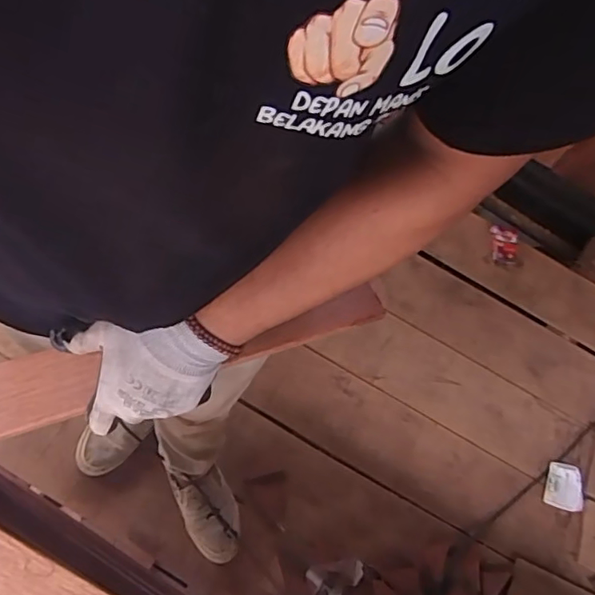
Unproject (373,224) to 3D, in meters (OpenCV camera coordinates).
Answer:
(0.046, -0.043, 0.346)

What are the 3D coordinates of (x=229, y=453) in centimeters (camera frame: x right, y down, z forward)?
(-15.2, 35.1, 118.2)

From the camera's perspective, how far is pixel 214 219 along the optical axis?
0.858 feet

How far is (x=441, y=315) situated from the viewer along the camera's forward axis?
1.390 metres

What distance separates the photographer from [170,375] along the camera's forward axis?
0.422 meters

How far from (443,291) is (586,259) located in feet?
1.492

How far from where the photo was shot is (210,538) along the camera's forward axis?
1.011 metres

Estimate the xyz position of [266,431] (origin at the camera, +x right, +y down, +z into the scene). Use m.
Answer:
(-0.072, 0.308, 1.212)

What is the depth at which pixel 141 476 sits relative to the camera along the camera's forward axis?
3.538 ft

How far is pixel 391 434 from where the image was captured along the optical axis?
124.5cm

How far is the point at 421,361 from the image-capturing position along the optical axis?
133.7 cm

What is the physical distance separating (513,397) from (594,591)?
17.36 inches

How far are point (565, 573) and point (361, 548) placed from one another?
1.506 feet

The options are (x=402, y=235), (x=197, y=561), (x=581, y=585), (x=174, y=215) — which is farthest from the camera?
(x=581, y=585)

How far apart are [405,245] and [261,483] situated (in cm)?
93.3

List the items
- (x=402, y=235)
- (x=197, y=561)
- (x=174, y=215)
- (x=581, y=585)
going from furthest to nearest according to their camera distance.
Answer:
(x=581, y=585)
(x=197, y=561)
(x=402, y=235)
(x=174, y=215)

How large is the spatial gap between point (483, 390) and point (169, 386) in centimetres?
105.7

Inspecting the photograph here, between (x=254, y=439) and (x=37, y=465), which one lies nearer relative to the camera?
(x=37, y=465)

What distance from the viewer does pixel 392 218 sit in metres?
0.339

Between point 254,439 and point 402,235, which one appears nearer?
point 402,235

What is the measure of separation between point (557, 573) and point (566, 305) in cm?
65.7

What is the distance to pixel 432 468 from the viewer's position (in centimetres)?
122.5

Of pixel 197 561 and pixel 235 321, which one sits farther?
pixel 197 561
